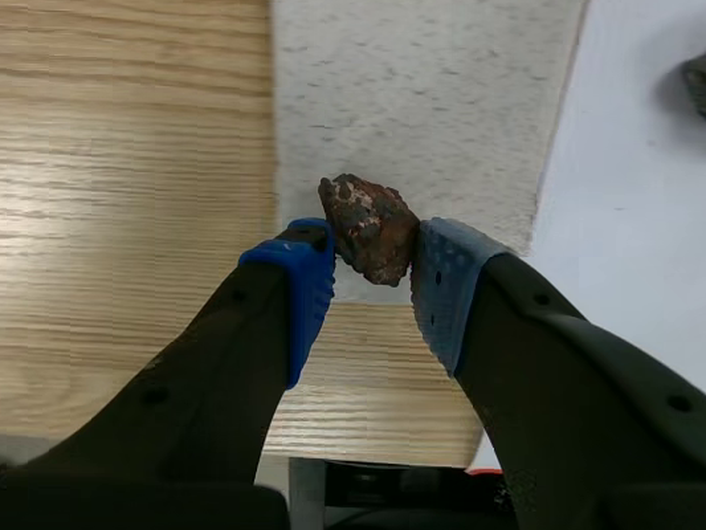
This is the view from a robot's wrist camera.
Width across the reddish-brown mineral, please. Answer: Around 0.9 inches
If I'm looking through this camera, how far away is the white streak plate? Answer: Around 4.2 inches
